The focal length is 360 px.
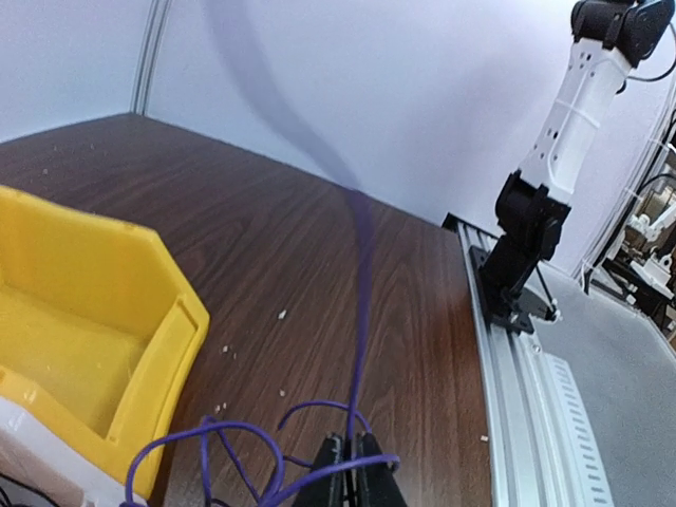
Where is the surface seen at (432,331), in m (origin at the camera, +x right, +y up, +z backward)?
(0.081, -0.064, -0.327)

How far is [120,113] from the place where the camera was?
0.61 meters

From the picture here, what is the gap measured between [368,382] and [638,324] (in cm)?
67.3

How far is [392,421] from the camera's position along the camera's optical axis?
221 mm

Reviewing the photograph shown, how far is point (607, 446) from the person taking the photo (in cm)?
24.7

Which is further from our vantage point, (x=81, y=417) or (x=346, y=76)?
(x=346, y=76)

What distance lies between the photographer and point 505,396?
0.28 m

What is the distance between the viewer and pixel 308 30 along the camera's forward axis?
1.763 ft

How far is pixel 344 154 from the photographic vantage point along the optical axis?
62.8 centimetres

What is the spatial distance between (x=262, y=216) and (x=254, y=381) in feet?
0.78

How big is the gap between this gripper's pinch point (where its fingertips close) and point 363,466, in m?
0.02

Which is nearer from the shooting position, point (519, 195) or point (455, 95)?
point (519, 195)

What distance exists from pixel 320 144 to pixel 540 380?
0.52m

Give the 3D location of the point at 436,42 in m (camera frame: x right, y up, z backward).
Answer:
(0.152, 0.374, -0.510)

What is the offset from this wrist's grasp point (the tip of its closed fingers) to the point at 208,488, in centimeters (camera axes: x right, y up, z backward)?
(-7.0, -5.8, -5.0)

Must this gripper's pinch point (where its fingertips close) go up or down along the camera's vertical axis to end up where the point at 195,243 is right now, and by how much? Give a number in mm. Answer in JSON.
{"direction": "up", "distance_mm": 72}

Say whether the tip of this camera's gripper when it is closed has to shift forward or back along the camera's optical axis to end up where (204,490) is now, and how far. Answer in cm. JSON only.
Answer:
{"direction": "forward", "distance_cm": 4.9}

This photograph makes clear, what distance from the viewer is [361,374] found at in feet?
0.82

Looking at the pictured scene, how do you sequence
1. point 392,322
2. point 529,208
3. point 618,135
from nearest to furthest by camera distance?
point 392,322 < point 529,208 < point 618,135

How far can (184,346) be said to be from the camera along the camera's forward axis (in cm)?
17.6

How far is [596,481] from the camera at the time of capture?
0.685 ft

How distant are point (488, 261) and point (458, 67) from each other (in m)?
0.34

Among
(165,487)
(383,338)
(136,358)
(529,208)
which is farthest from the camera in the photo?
(529,208)

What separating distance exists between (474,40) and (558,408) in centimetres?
55.8

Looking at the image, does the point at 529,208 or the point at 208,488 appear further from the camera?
the point at 529,208

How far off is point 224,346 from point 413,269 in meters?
0.26

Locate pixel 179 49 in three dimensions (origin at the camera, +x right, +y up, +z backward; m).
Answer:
(-0.349, 0.446, -0.590)
